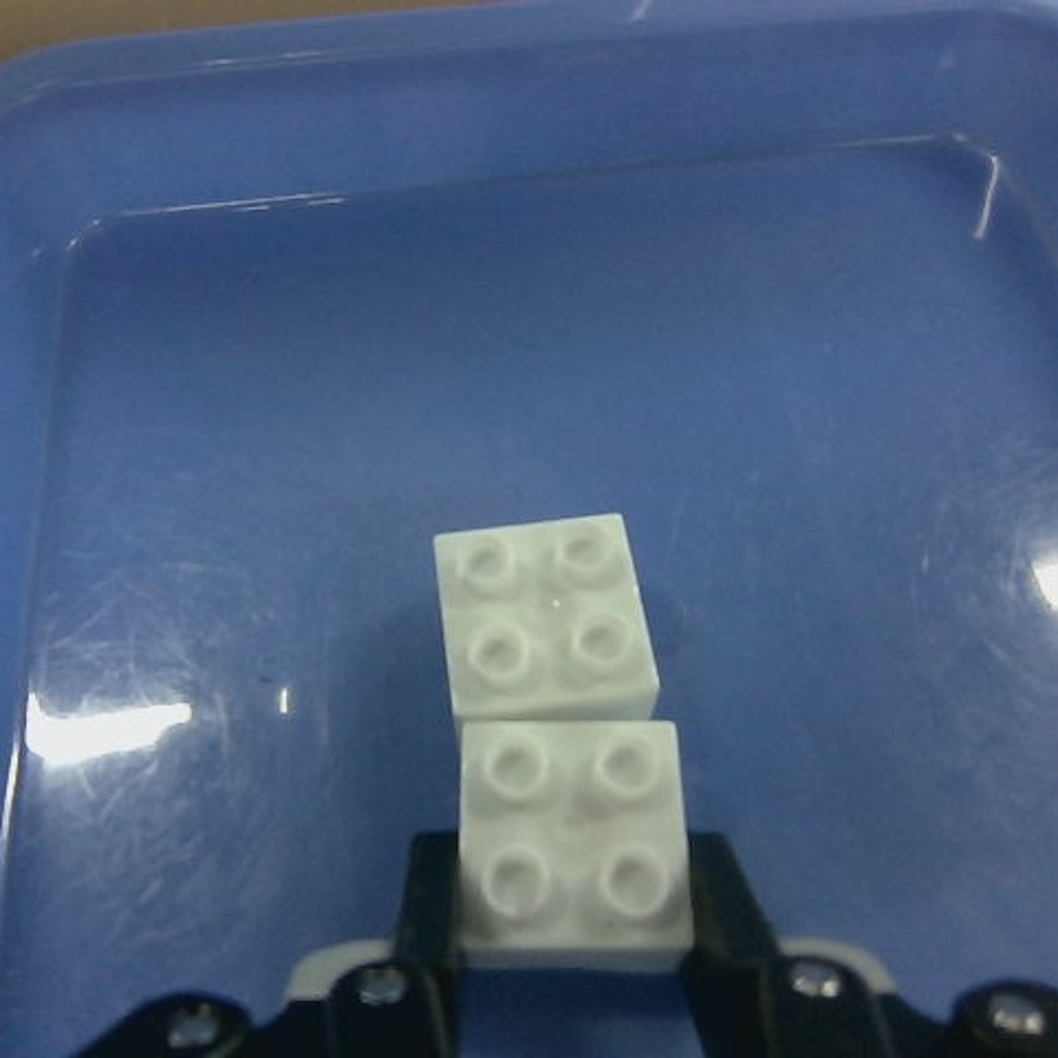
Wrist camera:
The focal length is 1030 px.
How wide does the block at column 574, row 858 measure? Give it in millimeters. 32
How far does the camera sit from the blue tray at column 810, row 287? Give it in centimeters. 22.4
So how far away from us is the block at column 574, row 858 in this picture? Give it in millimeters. 143
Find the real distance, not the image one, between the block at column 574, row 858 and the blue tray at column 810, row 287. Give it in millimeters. 140
